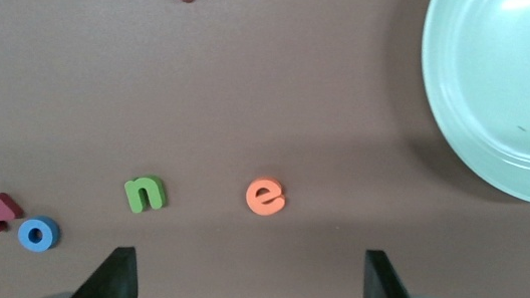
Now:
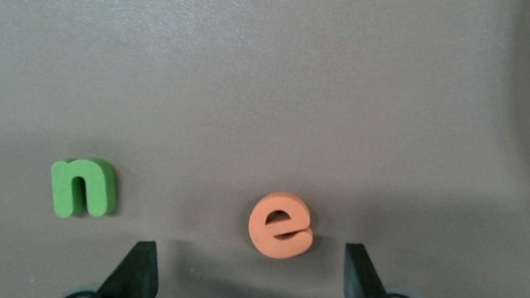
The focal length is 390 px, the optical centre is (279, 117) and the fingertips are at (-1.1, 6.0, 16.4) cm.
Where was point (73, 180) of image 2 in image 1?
[139, 190]
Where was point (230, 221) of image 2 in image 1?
[235, 198]
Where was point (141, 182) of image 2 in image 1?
[178, 184]
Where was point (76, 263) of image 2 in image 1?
[150, 238]
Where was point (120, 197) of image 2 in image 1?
[168, 195]
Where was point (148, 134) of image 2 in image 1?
[177, 156]
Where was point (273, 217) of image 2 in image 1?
[260, 192]
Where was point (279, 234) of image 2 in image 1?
[265, 201]
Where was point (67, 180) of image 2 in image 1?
[135, 191]
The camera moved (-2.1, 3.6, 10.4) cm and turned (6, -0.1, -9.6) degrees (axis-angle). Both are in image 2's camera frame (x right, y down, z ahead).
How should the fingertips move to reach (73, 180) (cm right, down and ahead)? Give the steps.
In image 1: (139, 190)
Lens distortion: small
With the camera's turn undone = (139, 190) rotated by (-6, 0.1, 9.6) degrees = (123, 208)
Disparity in x = 123 - 73 = 50 px
Pixels from centre = 123 - 279 = -156 px
Depth = (focal length * move right - pixels from centre * move ahead) / disparity = (390 * (-2.1) - (-156) * 10.4) / 50 = (-819 - (-1622.4)) / 50 = 803.4 / 50 = 16.1 cm
Right of the camera = (x - centre x) * depth / focal length = (73 - 279) * 16.1 / 390 = -8.5 cm
Down from the camera = (y - centre y) * depth / focal length = (180 - 117) * 16.1 / 390 = 2.6 cm
From the fingertips = (right, down, depth) - fingertips = (-8.5, 2.6, 16.1) - (-1.1, 6.0, 16.4) = (-7.4, -3.4, -0.3) cm
Is that point where the fingertips would close? no
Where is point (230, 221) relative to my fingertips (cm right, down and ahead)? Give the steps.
In image 1: (235, 198)
Lens distortion: small
With the camera's turn undone = (235, 198) rotated by (-6, 0.1, 9.6) degrees = (218, 233)
Disparity in x = 218 - 230 = -12 px
Pixels from centre = 218 - 279 = -61 px
Depth = (focal length * move right - pixels from centre * move ahead) / disparity = (390 * (-2.1) - (-61) * 10.4) / (-12) = (-819 - (-634.4)) / (-12) = -184.6 / (-12) = 15.4 cm
Right of the camera = (x - centre x) * depth / focal length = (230 - 279) * 15.4 / 390 = -1.9 cm
Down from the camera = (y - centre y) * depth / focal length = (221 - 117) * 15.4 / 390 = 4.1 cm
From the fingertips = (right, down, depth) - fingertips = (-1.9, 4.1, 15.4) - (-1.1, 6.0, 16.4) = (-0.8, -1.9, -1.0) cm
Is that point where the fingertips would close? no
